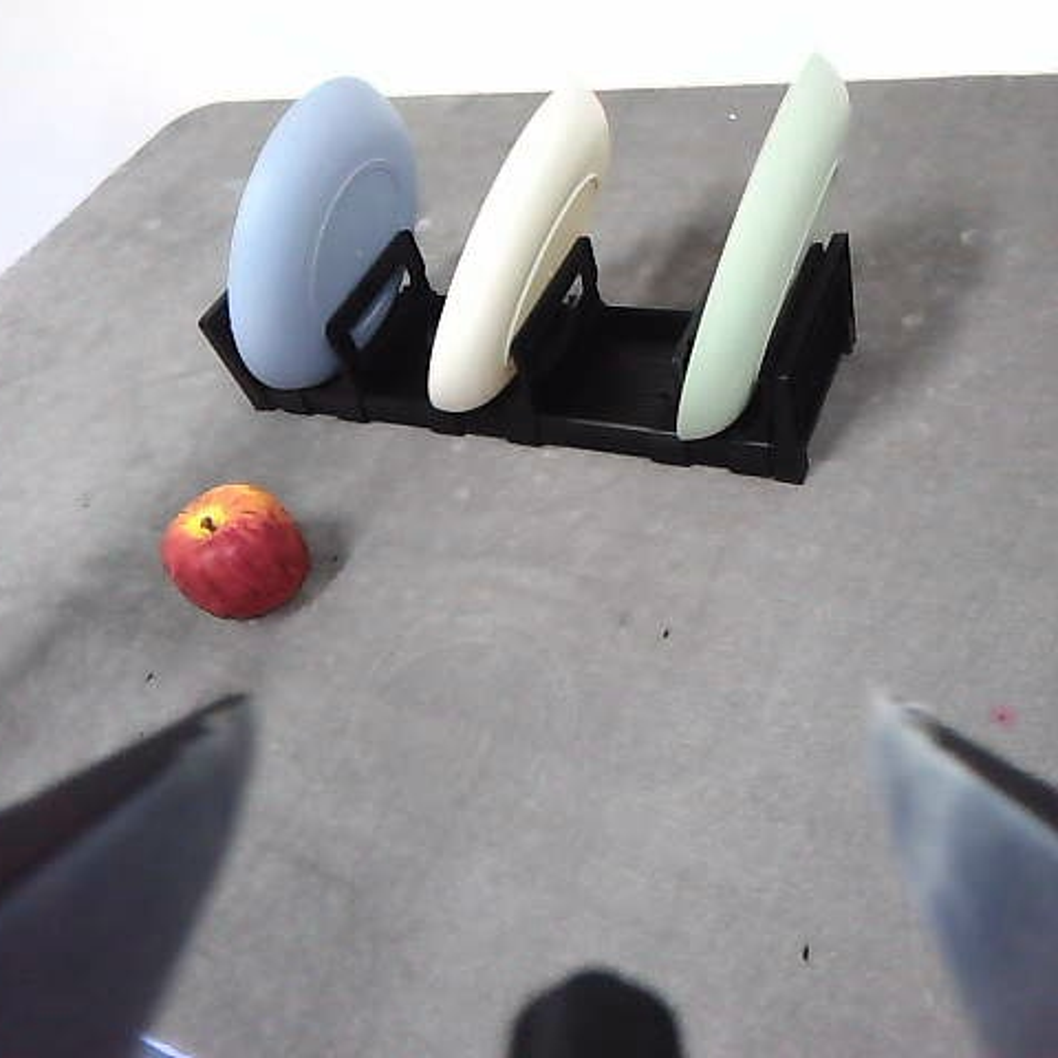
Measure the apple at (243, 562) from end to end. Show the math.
Physical span ≈ 7.4 cm
Opposite edges: (192, 501), (278, 604)
Span in the image = √((278 - 192)² + (604 - 501)²) = 134 px
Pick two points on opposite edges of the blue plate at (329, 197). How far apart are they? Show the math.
Physical span ≈ 17.4 cm
Opposite edges: (246, 362), (383, 100)
Span in the image = √((383 - 246)² + (362 - 100)²) = 296 px
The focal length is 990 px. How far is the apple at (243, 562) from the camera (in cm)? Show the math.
Depth = focal length · physical span / span in the image = 990 · 7.4 / 134 = 54.7 cm
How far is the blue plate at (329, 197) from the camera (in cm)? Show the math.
Depth = focal length · physical span / span in the image = 990 · 17.4 / 296 = 58.2 cm
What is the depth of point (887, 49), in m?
0.75
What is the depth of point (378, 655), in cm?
53.7
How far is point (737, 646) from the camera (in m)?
0.48
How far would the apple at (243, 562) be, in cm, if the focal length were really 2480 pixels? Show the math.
Depth = focal length · physical span / span in the image = 2480 · 7.4 / 134 = 137.0 cm
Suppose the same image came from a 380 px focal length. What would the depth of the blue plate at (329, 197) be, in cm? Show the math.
Depth = focal length · physical span / span in the image = 380 · 17.4 / 296 = 22.3 cm
